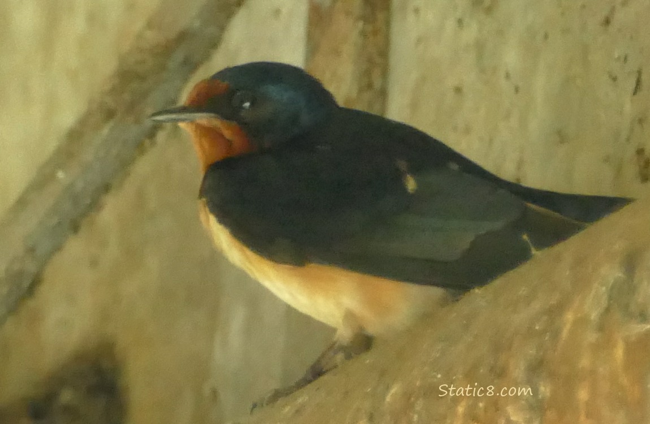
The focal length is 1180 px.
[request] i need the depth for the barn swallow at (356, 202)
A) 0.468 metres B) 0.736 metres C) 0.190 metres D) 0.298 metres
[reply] D
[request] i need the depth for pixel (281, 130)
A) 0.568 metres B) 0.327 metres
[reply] B
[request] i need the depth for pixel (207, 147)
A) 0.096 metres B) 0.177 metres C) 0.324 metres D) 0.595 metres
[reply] C
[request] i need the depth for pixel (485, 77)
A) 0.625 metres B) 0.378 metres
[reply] B
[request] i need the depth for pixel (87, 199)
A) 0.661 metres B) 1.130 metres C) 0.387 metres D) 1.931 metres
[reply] C
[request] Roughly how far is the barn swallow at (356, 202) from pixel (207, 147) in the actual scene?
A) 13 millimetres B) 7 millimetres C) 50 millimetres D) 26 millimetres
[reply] C
